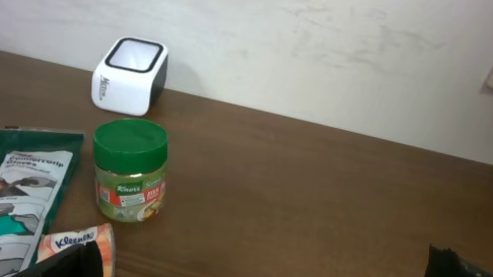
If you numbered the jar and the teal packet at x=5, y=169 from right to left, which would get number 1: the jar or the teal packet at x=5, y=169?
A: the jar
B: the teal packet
A
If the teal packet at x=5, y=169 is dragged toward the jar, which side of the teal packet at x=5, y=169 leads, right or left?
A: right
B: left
A
